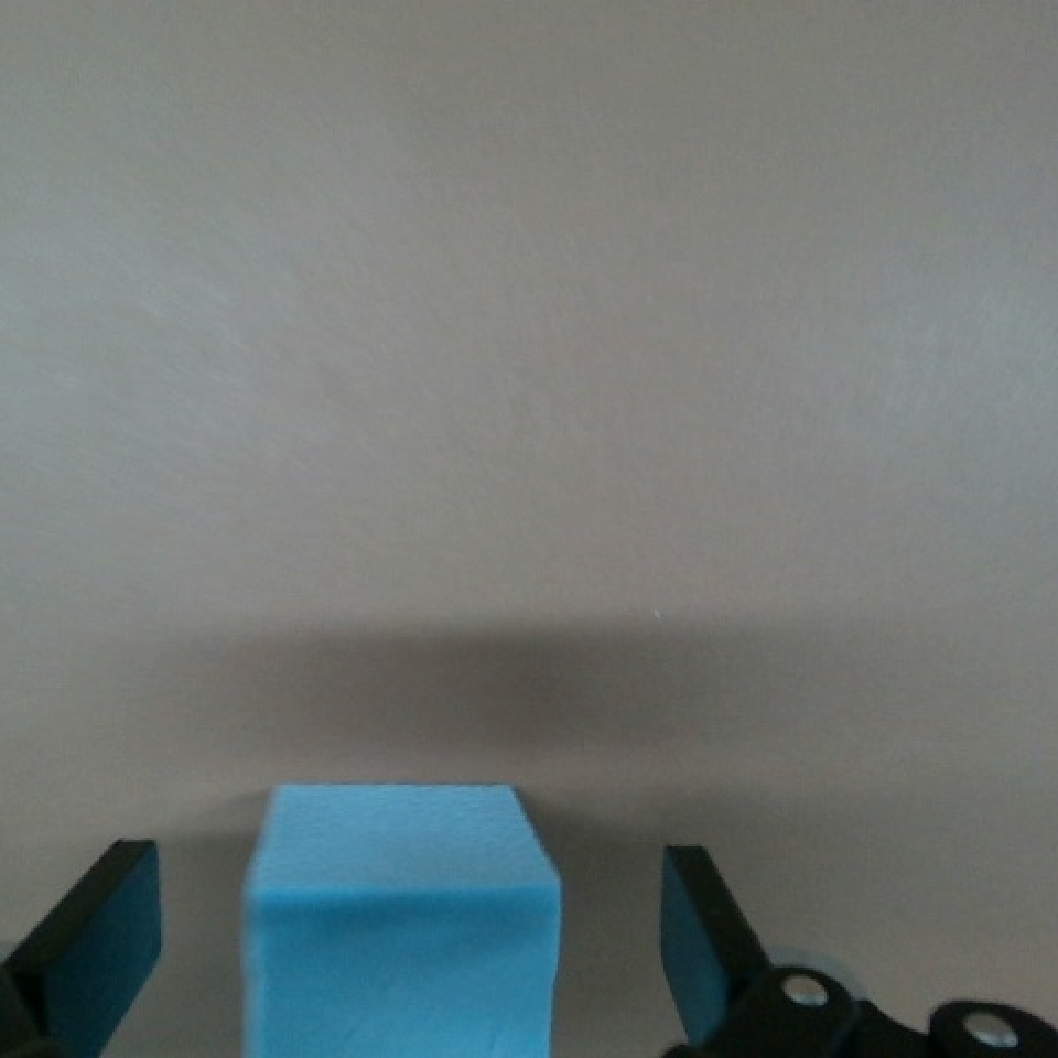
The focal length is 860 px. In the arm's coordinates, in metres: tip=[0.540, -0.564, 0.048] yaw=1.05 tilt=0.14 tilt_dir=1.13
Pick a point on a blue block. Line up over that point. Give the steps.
Blue block: pixel (402, 909)
Going straight down, the gripper lands at: (413, 861)
Offset right in the image ≈ -0.004 m
Offset up in the image ≈ 0.001 m
Image right, in the arm's axes = (cos(yaw), sin(yaw)) = (cos(1.05), sin(1.05)) = (0.498, 0.867)
Image up, in the arm's axes = (-sin(yaw), cos(yaw)) = (-0.867, 0.498)
Move = offset right × image right + offset up × image up = -0.004 × (0.498, 0.867) + 0.001 × (-0.867, 0.498) = (-0.003, -0.003) m
Target = tip + move = (0.540, -0.564) + (-0.003, -0.003) = (0.537, -0.567) m
Distance to move = √((-0.003)² + (-0.003)²) = 0.004 m
Lined up before the move (within 0.02 m)? 0.004 < 0.02, so yes
